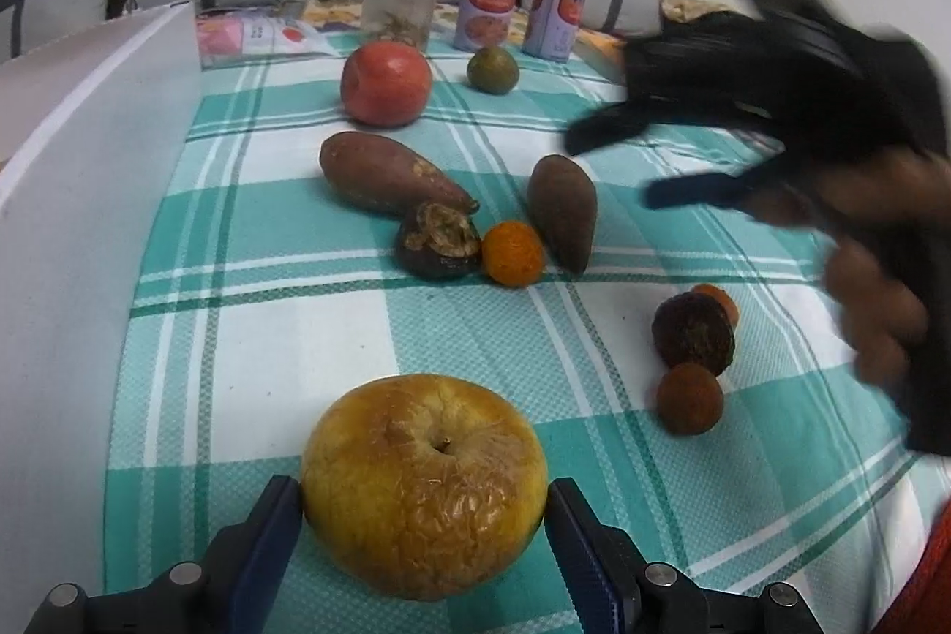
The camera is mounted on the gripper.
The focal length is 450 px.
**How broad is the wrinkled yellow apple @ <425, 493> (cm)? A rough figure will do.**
6 centimetres

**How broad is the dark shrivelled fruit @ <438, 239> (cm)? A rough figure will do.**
4 centimetres

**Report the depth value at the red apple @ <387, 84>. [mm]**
261 millimetres

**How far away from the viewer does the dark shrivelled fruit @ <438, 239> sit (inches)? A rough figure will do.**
8 inches

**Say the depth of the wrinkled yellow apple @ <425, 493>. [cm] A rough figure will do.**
10 centimetres

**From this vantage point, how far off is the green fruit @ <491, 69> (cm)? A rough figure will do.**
34 centimetres

